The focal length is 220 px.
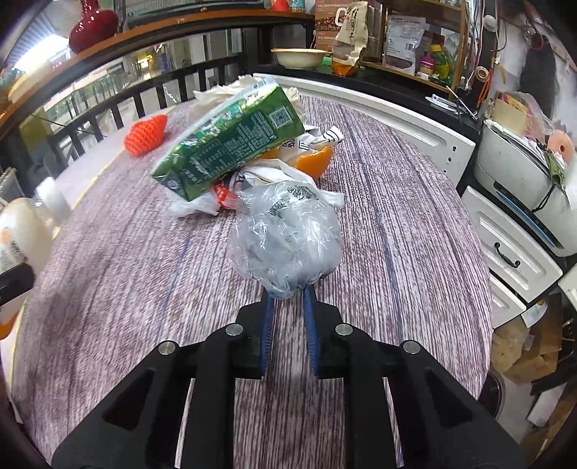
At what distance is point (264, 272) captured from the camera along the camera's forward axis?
0.10m

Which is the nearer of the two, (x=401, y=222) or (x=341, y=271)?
(x=341, y=271)

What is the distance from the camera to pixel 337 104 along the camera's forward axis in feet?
1.34

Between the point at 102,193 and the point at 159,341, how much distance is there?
0.25 meters

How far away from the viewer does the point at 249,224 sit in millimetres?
105

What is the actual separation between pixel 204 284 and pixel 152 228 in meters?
0.09

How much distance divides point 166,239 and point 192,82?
52.66 inches

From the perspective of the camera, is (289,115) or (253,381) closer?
(253,381)

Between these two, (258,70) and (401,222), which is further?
(258,70)

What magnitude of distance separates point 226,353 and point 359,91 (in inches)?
25.22

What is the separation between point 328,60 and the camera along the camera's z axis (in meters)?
0.57

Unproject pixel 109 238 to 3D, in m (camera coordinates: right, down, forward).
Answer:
(-0.194, 0.006, 0.180)

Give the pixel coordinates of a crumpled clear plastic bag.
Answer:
[288, 235]

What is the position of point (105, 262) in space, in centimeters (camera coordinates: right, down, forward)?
(-18.1, 2.9, 16.1)

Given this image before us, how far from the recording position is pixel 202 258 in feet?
0.55

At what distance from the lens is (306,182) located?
156mm

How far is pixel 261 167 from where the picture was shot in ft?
0.54

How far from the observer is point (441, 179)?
239 millimetres

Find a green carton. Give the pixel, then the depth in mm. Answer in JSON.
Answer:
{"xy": [230, 144], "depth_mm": 139}

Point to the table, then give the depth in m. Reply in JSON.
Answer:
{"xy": [414, 224], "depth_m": 0.190}

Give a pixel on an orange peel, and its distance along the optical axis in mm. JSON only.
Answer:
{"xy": [313, 162], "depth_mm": 173}
